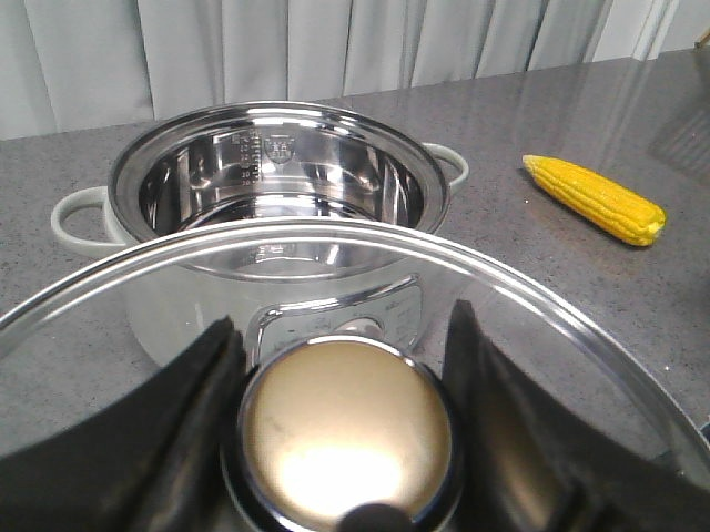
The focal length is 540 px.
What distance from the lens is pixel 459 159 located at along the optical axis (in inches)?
17.71

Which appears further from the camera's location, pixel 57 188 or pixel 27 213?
pixel 57 188

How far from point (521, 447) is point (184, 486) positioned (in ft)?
0.170

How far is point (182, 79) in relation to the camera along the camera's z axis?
0.708m

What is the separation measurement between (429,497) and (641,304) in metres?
0.496

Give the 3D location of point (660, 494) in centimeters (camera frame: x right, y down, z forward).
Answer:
(3.7, 3.1, 6.6)

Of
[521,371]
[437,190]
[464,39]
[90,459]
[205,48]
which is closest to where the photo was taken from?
[90,459]

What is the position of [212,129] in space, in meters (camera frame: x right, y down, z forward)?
(-0.119, -0.093, 0.453)

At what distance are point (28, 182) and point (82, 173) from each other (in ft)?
0.175

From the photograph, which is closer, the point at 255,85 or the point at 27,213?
the point at 27,213

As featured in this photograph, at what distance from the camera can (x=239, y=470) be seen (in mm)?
91

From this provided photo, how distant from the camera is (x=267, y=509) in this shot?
8.6 centimetres

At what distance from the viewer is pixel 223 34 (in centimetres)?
70.2

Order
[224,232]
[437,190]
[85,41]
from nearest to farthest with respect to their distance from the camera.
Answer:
1. [224,232]
2. [437,190]
3. [85,41]

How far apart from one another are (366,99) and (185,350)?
78.7 cm

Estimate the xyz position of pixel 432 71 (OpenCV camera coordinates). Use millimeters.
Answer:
(126, -283, 907)

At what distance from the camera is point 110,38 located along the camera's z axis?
63.9 cm

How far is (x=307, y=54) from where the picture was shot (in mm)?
778

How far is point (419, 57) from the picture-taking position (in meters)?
0.875

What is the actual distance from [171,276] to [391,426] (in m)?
0.117

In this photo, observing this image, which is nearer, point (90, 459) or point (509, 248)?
point (90, 459)

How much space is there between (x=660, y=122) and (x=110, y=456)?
3.186 feet

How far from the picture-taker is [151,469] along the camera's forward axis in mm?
72
